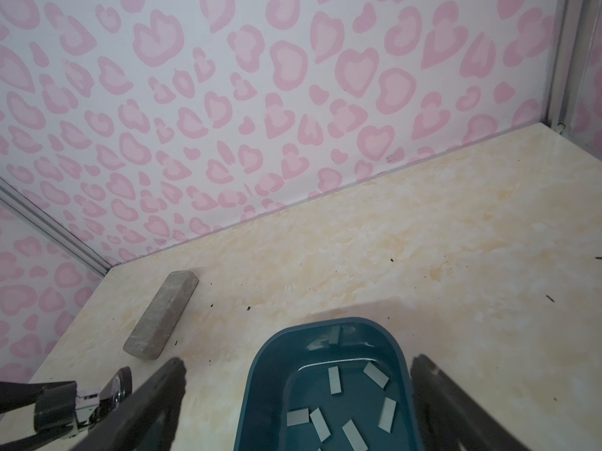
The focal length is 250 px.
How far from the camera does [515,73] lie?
432 millimetres

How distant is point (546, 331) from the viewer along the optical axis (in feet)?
0.825

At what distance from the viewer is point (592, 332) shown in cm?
23.8

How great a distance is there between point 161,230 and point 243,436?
611mm

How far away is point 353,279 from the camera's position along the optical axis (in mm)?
383

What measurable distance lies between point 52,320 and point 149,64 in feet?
2.306

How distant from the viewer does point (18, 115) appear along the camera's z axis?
0.531 meters

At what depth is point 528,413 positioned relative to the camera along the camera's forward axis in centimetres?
21.9

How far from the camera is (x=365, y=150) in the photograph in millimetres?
533

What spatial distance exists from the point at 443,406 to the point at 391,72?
0.490 meters

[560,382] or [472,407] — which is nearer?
[472,407]

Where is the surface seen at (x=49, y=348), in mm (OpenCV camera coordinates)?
(-679, 312, 665)

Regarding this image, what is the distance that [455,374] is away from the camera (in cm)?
25.7

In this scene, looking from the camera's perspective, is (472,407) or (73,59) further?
(73,59)

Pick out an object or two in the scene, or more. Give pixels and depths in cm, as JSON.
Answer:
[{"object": "large grey speckled block", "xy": [163, 312], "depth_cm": 46.1}]

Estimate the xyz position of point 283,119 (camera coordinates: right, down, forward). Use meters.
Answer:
(-0.035, -0.198, 0.504)

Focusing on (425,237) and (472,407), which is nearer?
(472,407)

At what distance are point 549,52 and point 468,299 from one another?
40.6 centimetres
